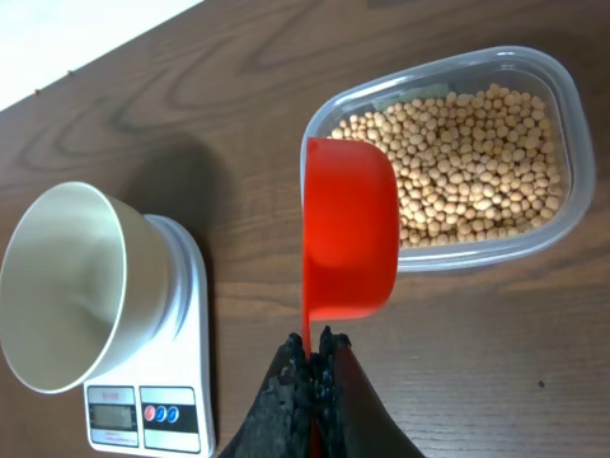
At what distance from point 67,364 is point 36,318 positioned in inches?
2.33

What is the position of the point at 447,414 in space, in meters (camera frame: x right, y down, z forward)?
(0.095, 0.123, 0.275)

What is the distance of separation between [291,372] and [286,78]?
13.63 inches

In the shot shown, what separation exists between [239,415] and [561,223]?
0.924ft

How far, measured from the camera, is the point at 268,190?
37.2cm

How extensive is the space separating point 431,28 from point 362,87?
0.113 metres

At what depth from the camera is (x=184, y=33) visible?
0.461m

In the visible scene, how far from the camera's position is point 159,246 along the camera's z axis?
34.6 cm

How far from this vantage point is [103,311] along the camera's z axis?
39.6 centimetres

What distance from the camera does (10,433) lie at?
48.6 cm

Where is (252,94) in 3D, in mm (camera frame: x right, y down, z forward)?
(-51, -131, 401)

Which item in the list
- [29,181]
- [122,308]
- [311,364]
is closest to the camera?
[311,364]

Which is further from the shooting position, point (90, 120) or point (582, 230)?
point (90, 120)

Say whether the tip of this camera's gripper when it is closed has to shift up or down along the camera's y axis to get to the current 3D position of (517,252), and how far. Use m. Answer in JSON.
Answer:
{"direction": "up", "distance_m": 0.022}

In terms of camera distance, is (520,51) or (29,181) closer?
(520,51)

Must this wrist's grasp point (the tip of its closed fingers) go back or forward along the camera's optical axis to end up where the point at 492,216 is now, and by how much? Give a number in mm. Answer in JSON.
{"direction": "forward", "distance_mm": 140}

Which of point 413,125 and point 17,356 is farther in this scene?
point 17,356

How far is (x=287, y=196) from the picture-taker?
36.1 cm

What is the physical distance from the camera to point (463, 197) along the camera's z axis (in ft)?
0.800

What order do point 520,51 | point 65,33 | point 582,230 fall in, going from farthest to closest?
1. point 65,33
2. point 582,230
3. point 520,51

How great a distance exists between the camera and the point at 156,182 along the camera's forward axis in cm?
44.1

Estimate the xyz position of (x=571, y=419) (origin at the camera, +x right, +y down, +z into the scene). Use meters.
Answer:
(0.158, 0.113, 0.244)

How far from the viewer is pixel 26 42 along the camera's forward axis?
49.1 cm

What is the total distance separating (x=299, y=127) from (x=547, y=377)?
26.4cm

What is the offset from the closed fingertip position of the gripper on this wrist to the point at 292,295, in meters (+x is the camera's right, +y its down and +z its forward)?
(-0.009, 0.021, 0.248)

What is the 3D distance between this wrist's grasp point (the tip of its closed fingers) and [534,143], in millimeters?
205

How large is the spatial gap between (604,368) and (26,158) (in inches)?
26.89
